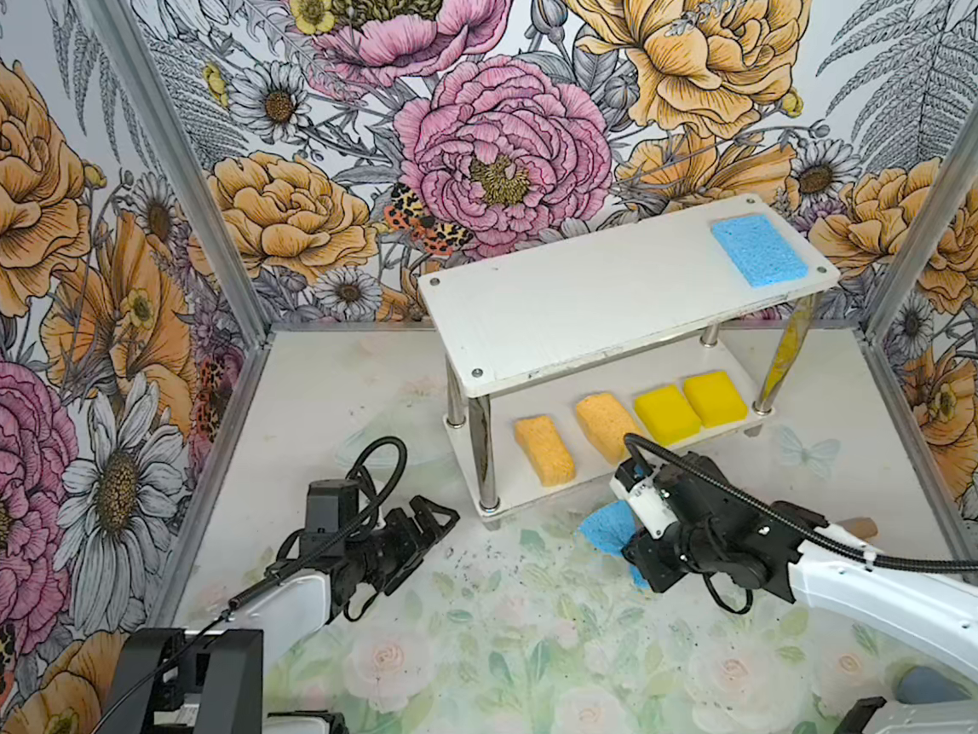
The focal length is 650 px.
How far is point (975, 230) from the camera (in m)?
1.009
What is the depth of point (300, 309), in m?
1.263
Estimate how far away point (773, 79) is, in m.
0.939
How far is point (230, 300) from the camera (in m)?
1.186
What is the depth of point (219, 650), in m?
0.455
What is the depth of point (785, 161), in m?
1.032
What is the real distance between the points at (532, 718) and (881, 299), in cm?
96.7
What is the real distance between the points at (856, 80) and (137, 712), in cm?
111.4
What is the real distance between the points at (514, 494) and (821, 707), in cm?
47.9
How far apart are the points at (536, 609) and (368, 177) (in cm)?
71.6
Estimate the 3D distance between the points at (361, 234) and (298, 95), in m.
0.247
